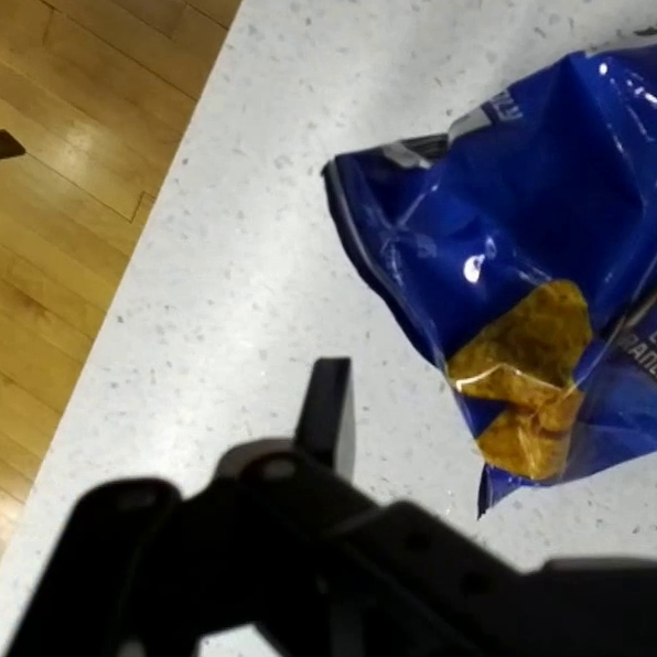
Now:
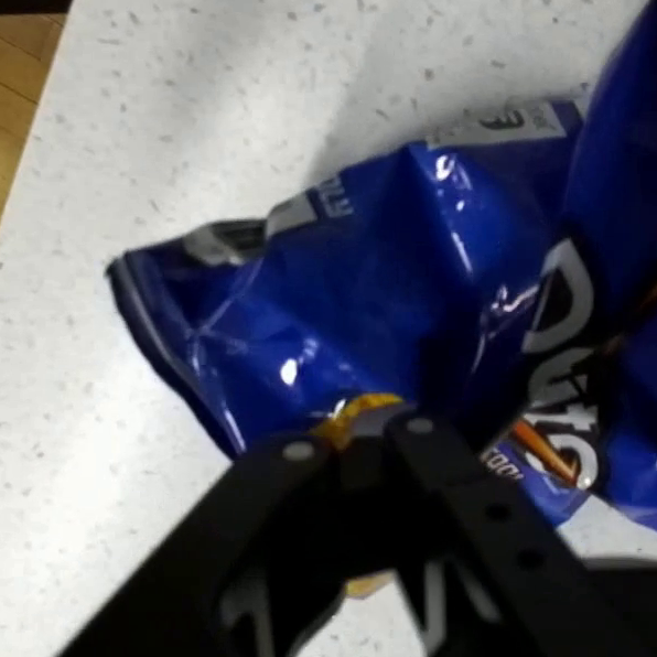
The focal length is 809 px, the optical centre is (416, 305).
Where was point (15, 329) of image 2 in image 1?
[192, 220]
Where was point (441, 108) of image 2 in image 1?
[597, 29]
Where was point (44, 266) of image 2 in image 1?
[224, 163]
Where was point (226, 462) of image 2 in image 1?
[364, 355]
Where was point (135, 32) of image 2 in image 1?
out of view
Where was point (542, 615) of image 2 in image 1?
on the gripper
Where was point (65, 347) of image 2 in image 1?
[233, 239]
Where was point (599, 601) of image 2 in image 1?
on the gripper
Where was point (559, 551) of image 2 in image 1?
on the gripper
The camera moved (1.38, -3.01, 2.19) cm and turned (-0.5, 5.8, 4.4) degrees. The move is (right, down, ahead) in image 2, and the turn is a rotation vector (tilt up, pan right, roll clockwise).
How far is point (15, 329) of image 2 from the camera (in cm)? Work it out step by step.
Same point in image 1: (192, 220)
Lens distortion: small
Corrected for the turn = (192, 220) rotated by (0.5, -5.8, -4.4) degrees = (94, 231)
Shift in y = 231 − 329 = -98 px
Pixels from centre = 231 − 305 = -74 px
Depth = (focal length × move down − pixels from centre × move ahead) / shift = (809 × (-3.01) − (-74) × 2.19) / (-98) = (-2435.09 − (-162.06)) / (-98) = -2273.03 / (-98) = 23.2 cm
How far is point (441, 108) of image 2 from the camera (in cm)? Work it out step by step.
Same point in image 1: (597, 29)
Lens distortion: small
Corrected for the turn = (597, 29) rotated by (0.5, -5.8, -4.4) degrees = (492, 16)
Shift in y = 16 − 108 = -92 px
Pixels from centre = 16 − 305 = -289 px
Depth = (focal length × move down − pixels from centre × move ahead) / shift = (809 × (-3.01) − (-289) × 2.19) / (-92) = (-2435.09 − (-632.91)) / (-92) = -1802.18 / (-92) = 19.6 cm
